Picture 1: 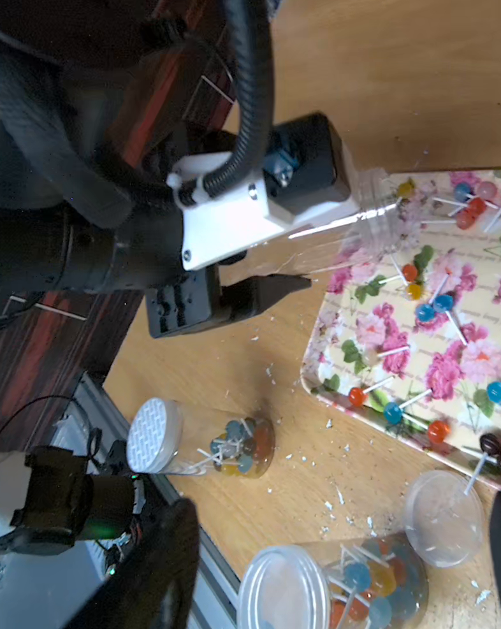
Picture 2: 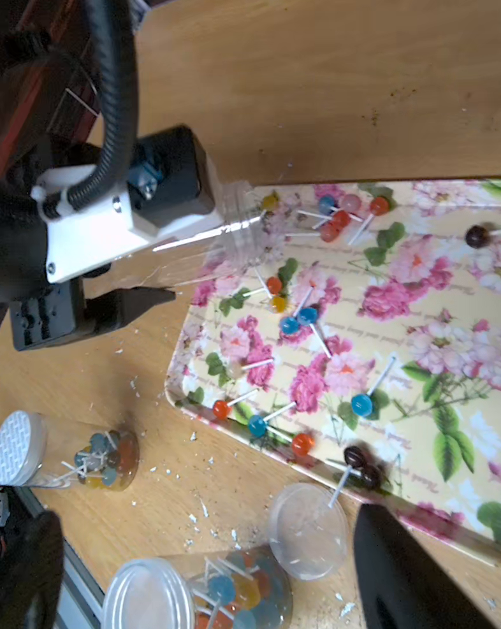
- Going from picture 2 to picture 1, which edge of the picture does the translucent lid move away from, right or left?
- left
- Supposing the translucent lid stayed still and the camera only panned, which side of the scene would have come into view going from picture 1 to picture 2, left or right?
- right
